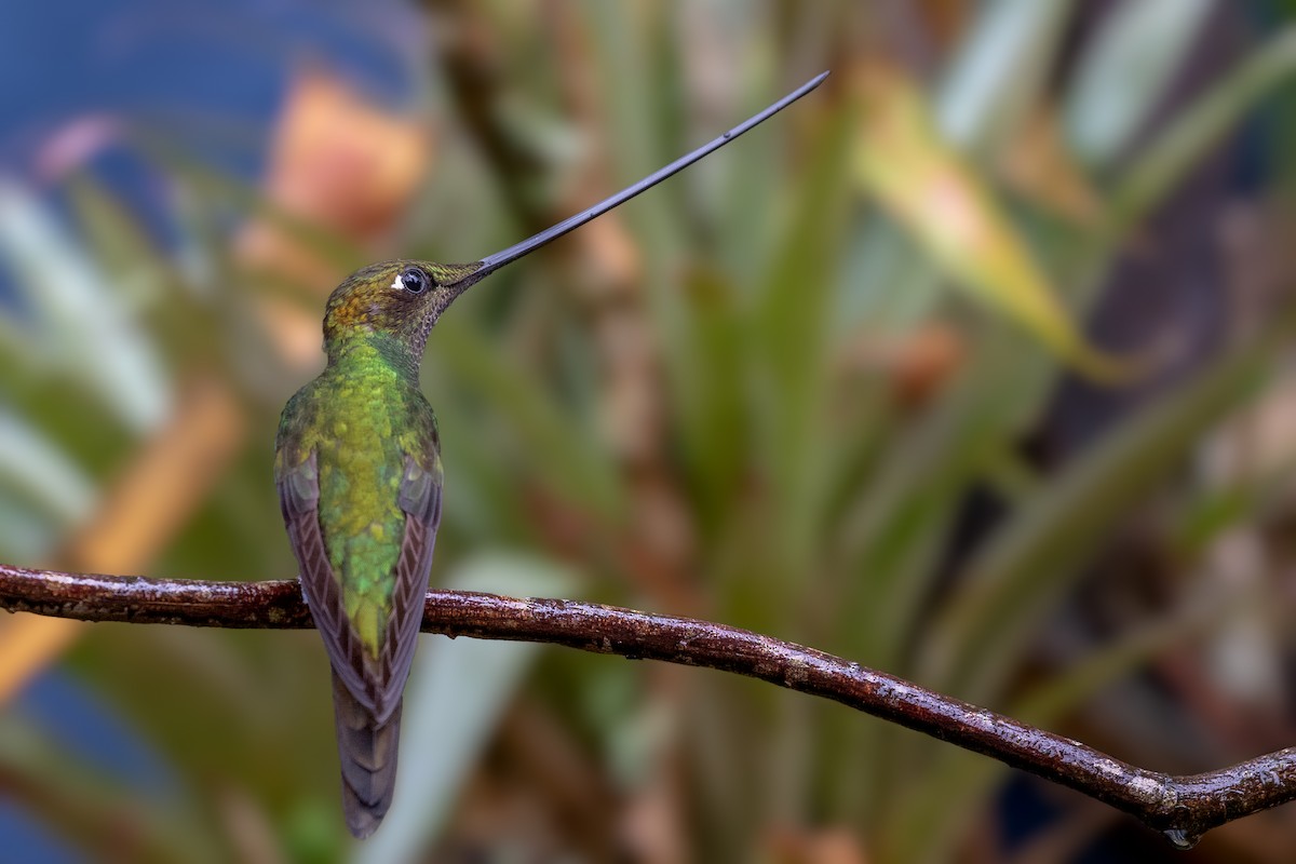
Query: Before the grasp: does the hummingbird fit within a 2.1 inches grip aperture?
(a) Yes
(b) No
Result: a
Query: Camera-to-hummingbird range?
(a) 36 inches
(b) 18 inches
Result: b
